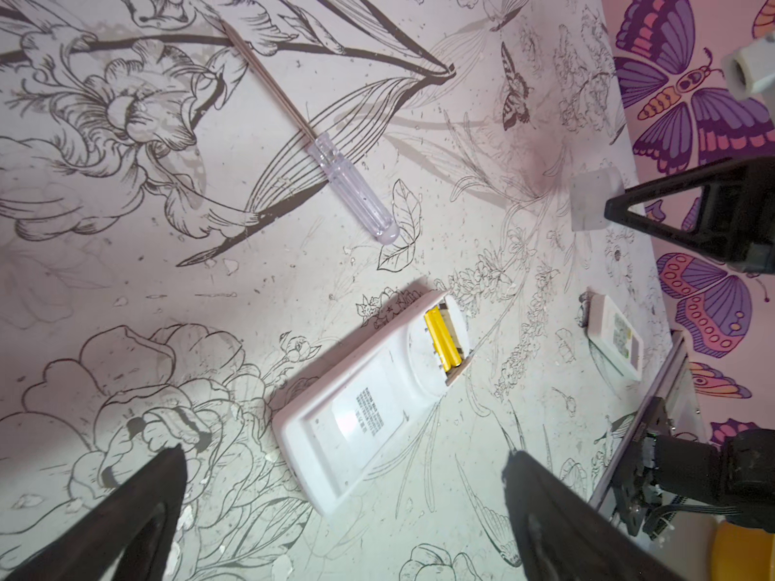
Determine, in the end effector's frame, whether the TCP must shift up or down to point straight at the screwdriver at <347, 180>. up
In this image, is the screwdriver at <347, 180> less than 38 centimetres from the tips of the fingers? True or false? true
